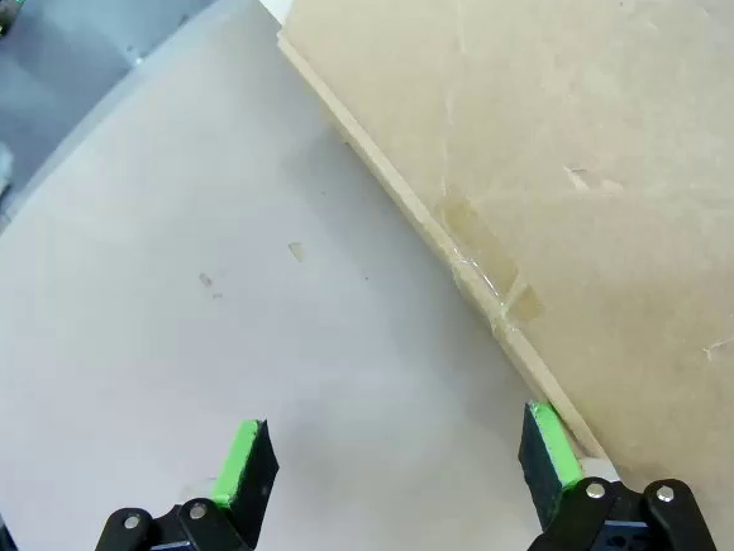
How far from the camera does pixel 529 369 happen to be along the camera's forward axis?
0.429ft

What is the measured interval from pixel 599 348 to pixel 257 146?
22.8 cm

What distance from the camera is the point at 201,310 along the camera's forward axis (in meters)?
0.261

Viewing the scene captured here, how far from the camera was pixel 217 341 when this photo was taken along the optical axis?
0.256 metres

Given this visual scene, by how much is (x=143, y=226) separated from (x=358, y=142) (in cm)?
19.2

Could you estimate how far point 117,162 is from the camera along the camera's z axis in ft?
0.951

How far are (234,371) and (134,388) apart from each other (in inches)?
2.98

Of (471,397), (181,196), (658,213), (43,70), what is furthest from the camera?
(43,70)

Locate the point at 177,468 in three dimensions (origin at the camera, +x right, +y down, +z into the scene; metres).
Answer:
(-0.116, 0.118, 0.250)

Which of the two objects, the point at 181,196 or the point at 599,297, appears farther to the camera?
the point at 181,196

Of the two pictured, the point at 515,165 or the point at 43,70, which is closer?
the point at 515,165

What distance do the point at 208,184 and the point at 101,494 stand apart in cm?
22.7

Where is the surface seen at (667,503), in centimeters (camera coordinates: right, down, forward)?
(6.6, 4.9, 7.7)

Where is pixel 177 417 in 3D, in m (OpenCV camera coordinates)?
(-0.115, 0.086, 0.254)

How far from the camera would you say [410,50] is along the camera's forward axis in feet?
0.391

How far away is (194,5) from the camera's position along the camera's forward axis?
1.254m

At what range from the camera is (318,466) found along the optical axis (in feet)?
0.774

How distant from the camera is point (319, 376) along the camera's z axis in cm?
24.3

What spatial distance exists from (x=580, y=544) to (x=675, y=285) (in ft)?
0.194

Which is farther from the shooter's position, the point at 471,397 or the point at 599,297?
the point at 471,397

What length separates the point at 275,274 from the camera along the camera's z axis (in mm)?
256

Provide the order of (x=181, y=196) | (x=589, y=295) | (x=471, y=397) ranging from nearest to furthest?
(x=589, y=295) < (x=471, y=397) < (x=181, y=196)

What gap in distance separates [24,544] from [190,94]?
0.398 meters
